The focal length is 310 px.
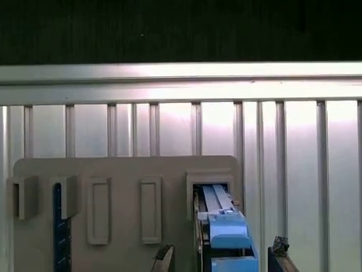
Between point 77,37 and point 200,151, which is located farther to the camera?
point 77,37

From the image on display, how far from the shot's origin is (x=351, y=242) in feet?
0.928

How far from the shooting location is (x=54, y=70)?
0.294m

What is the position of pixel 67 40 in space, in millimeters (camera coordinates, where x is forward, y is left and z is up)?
(1098, 399, 335)

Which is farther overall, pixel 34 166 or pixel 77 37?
pixel 77 37

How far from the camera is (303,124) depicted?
28.5cm

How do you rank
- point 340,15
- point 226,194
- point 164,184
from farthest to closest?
point 340,15
point 164,184
point 226,194

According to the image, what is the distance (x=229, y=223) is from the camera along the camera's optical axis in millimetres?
138

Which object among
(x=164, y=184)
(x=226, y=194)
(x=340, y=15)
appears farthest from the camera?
(x=340, y=15)

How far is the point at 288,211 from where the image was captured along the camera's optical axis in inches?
11.26

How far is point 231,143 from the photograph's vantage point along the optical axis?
0.288 metres

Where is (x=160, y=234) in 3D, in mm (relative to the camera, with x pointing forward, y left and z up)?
(276, 17, -87)

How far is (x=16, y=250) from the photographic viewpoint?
0.291 meters

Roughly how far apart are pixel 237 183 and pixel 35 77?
0.697 feet

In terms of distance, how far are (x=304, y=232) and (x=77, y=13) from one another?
108.0 centimetres

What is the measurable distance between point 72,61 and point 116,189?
928mm

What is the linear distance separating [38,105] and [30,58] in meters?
0.930

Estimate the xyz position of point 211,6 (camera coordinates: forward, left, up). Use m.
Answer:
(1.074, -0.108, 0.460)

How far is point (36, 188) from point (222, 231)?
21.1 cm

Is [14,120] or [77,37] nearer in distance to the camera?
[14,120]

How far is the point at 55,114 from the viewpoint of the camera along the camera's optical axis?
0.971 ft

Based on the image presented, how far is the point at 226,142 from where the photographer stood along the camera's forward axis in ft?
0.945

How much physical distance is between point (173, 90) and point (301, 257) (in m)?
0.199
